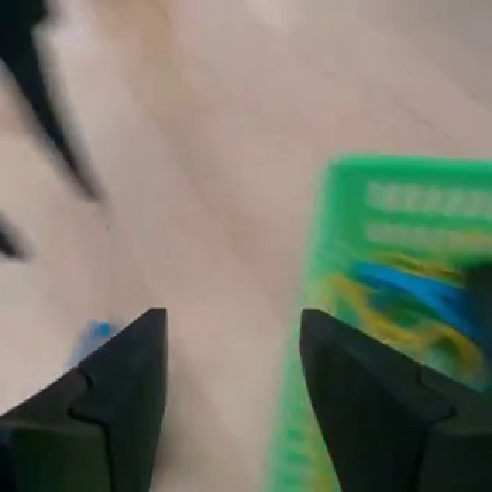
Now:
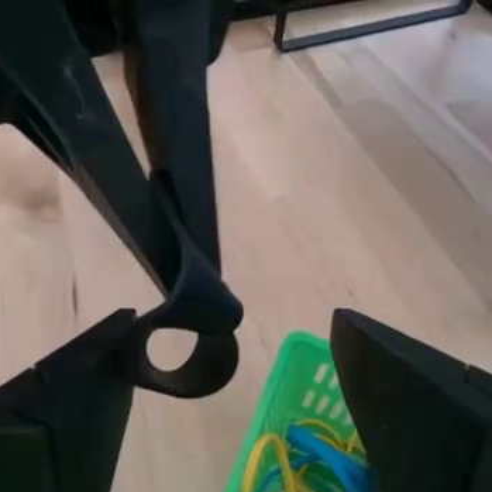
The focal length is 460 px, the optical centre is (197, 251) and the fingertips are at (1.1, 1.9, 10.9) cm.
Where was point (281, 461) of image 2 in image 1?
[356, 304]
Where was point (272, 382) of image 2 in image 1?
[321, 221]
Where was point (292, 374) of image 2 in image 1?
[345, 209]
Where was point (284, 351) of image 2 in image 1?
[329, 186]
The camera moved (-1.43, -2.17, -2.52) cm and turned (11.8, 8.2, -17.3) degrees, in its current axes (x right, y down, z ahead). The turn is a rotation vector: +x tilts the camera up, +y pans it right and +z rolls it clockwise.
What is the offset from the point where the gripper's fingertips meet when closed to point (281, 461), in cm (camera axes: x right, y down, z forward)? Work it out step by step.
Same point in image 1: (356, 304)
Lens distortion: small
Without the rotation = (356, 304) rotated by (-11.8, -8.2, 17.3) degrees = (255, 436)
Shift in x = 255 − 281 = -26 px
Pixels from centre = 255 − 197 = 58 px
Depth = (focal length × move right − pixels from centre × move ahead) ÷ shift = (460 × (-1.43) − 58 × (-2.52)) ÷ (-26) = (-657.8 − (-146.16)) ÷ (-26) = -511.64 ÷ (-26) = 19.7 cm
Right of the camera = (x − centre x) × depth ÷ focal length = (281 − 197) × 19.7 ÷ 460 = 3.6 cm
Down from the camera = (y − centre y) × depth ÷ focal length = (461 − 251) × 19.7 ÷ 460 = 9.0 cm
From the fingertips = (right, down, depth) − fingertips = (3.6, 9.0, 19.7) − (1.1, 1.9, 10.9) = (2.5, 7.1, 8.8) cm
Would the fingertips close on that exact spot? no
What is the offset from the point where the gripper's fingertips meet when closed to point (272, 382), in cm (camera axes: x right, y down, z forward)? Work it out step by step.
Same point in image 1: (321, 221)
Lens distortion: small
Without the rotation = (321, 221) rotated by (-11.8, -8.2, 17.3) degrees = (244, 343)
Shift in y = 343 − 382 = -39 px
Pixels from centre = 343 − 251 = 92 px
Depth = (focal length × move down − pixels from centre × move ahead) ÷ shift = (460 × (-2.17) − 92 × (-2.52)) ÷ (-39) = (-998.2 − (-231.84)) ÷ (-39) = -766.36 ÷ (-39) = 19.7 cm
Right of the camera = (x − centre x) × depth ÷ focal length = (272 − 197) × 19.7 ÷ 460 = 3.2 cm
Down from the camera = (y − centre y) × depth ÷ focal length = (382 − 251) × 19.7 ÷ 460 = 5.6 cm
From the fingertips = (right, down, depth) − fingertips = (3.2, 5.6, 19.7) − (1.1, 1.9, 10.9) = (2.1, 3.7, 8.8) cm
Would the fingertips close on that exact spot? no
